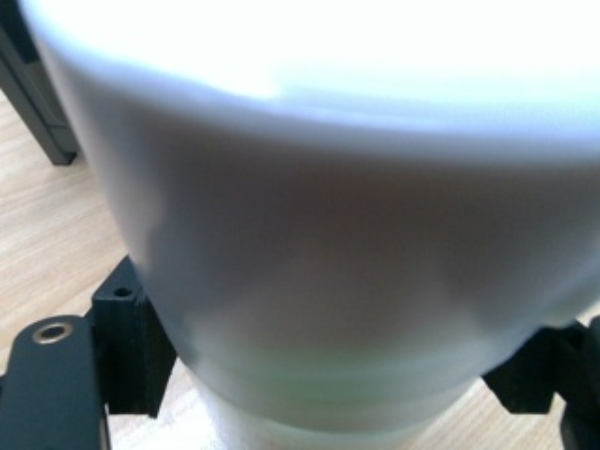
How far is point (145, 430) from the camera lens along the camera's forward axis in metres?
0.16

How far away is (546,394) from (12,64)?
0.867 ft

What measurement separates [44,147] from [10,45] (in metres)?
0.07

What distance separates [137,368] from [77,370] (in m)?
0.02

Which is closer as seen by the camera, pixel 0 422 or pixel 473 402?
pixel 0 422

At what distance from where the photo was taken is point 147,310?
0.07 meters

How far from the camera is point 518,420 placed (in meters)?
0.16

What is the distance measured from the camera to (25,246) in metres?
0.22

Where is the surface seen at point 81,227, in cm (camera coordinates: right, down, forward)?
(-13.0, 0.2, 23.2)

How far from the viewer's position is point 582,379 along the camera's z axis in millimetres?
70

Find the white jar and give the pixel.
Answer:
[359, 216]

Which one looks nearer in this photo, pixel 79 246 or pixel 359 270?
pixel 359 270

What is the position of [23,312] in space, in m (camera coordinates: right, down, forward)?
(-0.142, 0.045, 0.196)

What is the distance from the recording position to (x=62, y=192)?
0.25 meters

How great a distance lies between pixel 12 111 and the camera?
0.31m

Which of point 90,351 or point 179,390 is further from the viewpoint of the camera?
point 179,390

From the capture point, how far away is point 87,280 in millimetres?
209

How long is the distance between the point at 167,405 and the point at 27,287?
10.7 cm
